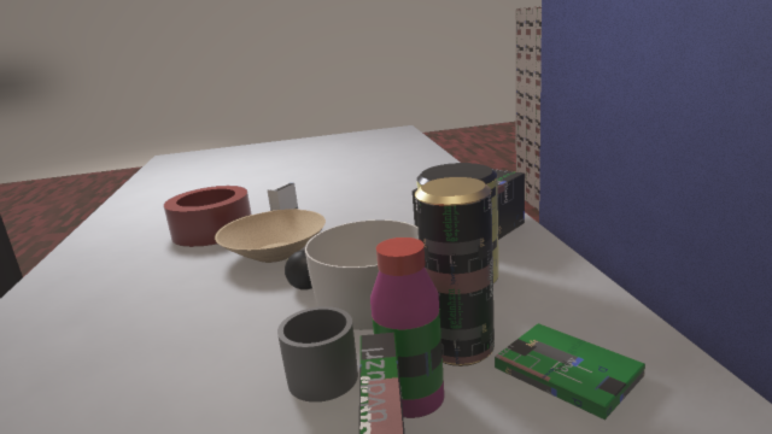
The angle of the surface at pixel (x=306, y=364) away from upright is 1 deg.
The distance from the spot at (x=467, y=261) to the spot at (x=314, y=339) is 0.137 metres.
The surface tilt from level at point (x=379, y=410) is 0 deg.
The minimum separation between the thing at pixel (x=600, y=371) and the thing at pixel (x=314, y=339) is 0.101 metres.
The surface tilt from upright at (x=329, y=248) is 2 deg.
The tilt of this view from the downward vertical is 70 deg.
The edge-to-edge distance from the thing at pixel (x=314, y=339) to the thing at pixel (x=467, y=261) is 0.055 metres.
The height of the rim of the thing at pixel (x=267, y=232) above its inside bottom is 0.030 metres.
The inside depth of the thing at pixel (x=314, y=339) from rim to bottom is 0.043 metres.
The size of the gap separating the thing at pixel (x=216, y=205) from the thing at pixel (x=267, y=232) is 0.028 metres.
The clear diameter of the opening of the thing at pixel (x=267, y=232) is 0.122 metres.
